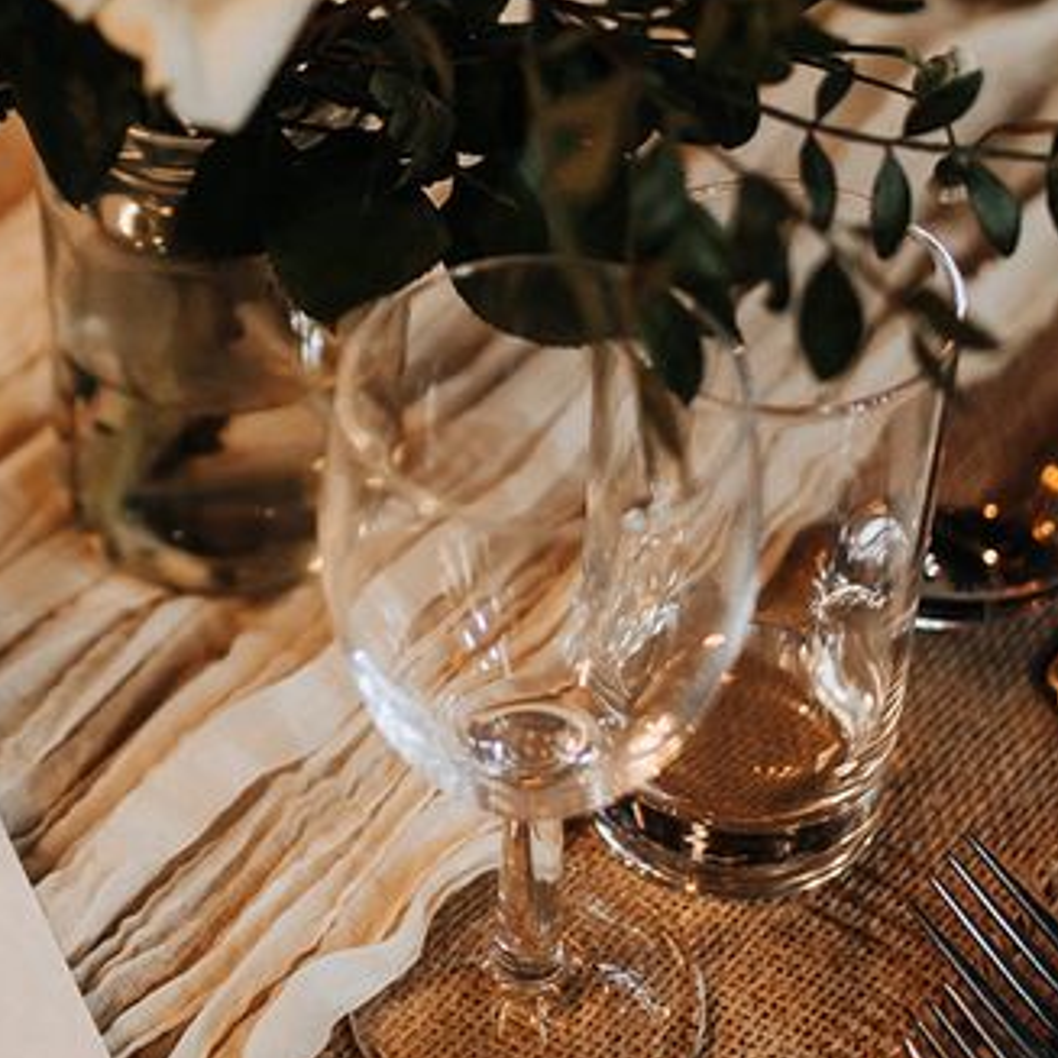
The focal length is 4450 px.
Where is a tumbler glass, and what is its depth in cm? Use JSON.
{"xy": [810, 619], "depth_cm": 86.2}
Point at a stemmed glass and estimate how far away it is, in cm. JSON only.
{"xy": [535, 661], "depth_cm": 80.2}
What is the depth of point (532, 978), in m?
0.834
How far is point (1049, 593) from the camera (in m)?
0.911
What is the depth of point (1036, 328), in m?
0.976
